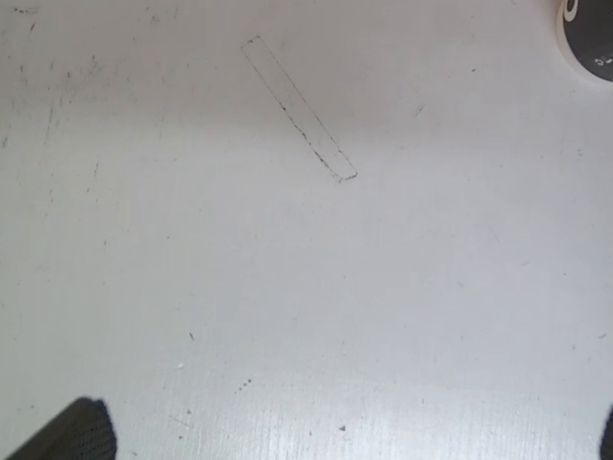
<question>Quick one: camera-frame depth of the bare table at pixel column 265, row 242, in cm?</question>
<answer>It's 27.4 cm away.</answer>
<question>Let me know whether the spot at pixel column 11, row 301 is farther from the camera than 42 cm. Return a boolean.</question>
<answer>False</answer>
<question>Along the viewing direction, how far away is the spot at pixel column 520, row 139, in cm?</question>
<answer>It's about 27.3 cm away.</answer>
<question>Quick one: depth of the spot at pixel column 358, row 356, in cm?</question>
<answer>It's roughly 27.8 cm from the lens.</answer>
